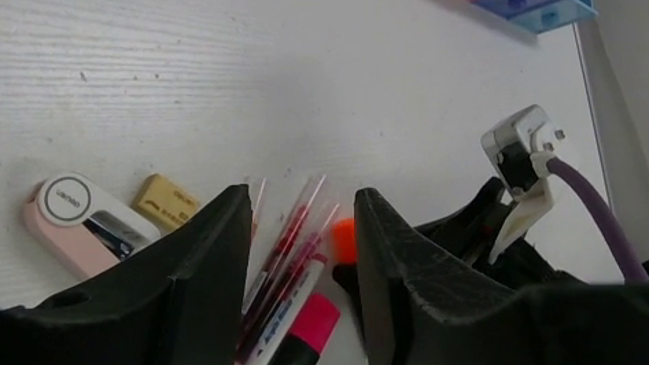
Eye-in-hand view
How far off is the pink block at x=87, y=220 from the beige eraser at x=169, y=199?
a. 21 cm
b. 10 cm
c. 5 cm
d. 2 cm
c.
Tell me if the pink cap at x=314, y=323 would slide into a 5 cm opening without touching the sides.
a. No
b. Yes
b.
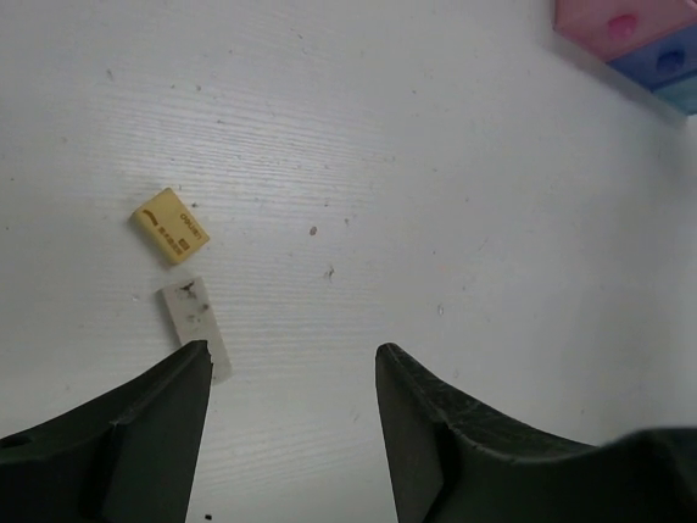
How far off is the pale grey eraser at x=195, y=320 from the yellow eraser at x=171, y=224?
a. 8 cm
b. 3 cm
c. 5 cm
c.
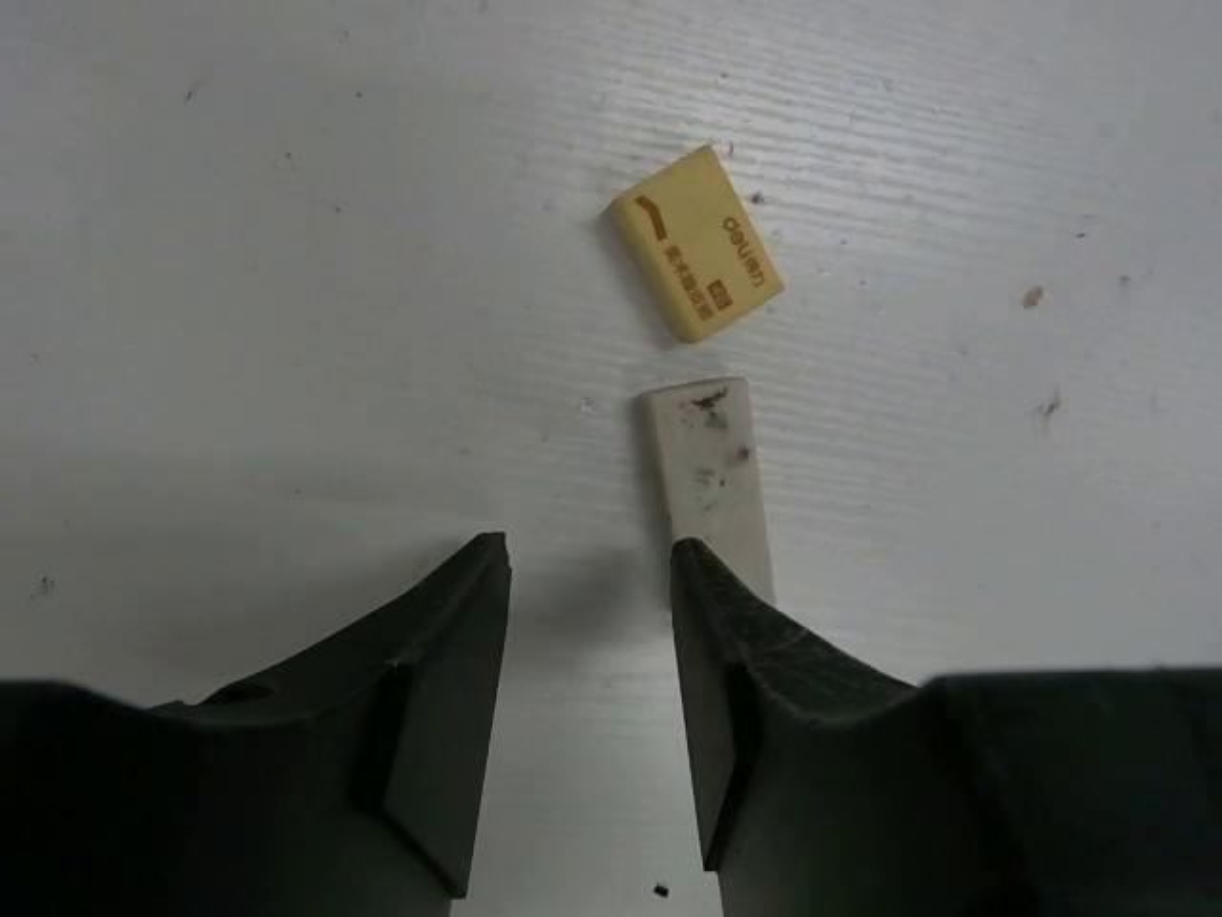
How far off is the white desk at x=287, y=287 from the flat yellow rectangular eraser at x=697, y=245?
a. 8 cm
b. 33 cm
c. 16 cm
d. 4 cm
a.
